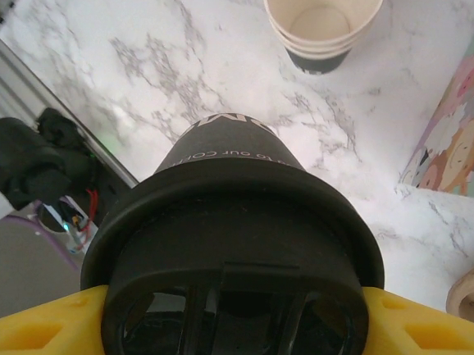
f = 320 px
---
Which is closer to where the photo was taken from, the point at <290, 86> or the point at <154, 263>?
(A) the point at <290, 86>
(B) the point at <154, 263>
(B)
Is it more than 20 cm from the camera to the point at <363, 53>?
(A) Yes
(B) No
(A)
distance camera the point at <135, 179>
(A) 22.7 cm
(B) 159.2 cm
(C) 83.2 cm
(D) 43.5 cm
(D)
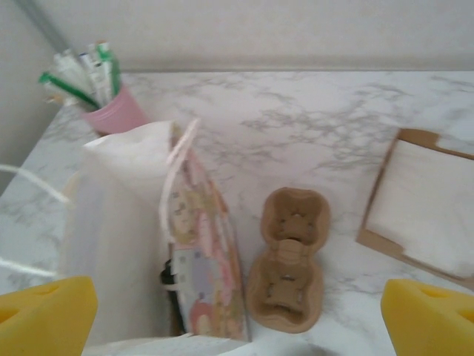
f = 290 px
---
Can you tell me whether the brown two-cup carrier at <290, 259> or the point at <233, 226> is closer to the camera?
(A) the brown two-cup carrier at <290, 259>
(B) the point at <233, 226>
(A)
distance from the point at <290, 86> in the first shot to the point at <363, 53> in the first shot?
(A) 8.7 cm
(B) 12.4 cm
(A)
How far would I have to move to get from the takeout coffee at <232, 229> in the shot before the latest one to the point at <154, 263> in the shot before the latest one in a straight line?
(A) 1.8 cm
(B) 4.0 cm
(A)
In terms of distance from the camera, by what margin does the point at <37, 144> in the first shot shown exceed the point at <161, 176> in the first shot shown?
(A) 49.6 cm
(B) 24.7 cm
(B)
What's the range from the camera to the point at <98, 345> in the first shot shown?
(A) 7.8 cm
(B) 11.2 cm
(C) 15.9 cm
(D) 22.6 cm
(A)
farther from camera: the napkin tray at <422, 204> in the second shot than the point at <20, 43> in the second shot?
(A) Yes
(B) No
(B)
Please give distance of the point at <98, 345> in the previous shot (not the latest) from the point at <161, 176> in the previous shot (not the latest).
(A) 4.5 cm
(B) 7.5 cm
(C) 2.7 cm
(A)
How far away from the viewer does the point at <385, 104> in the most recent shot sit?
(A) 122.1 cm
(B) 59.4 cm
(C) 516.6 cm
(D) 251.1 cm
(B)
